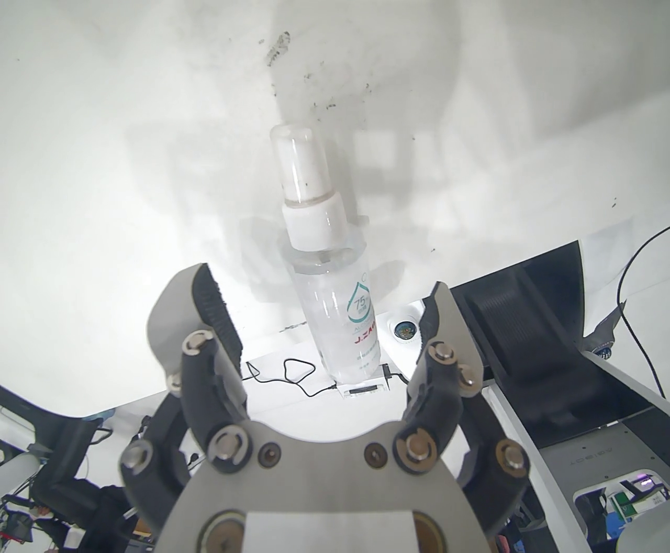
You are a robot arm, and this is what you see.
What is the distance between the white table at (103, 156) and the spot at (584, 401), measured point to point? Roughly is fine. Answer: 75 centimeters
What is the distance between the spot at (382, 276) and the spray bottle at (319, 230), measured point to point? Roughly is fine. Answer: 7 centimeters
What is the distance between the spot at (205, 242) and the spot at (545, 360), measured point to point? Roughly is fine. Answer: 66 centimeters
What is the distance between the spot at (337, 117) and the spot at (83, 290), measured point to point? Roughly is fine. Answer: 20 centimeters
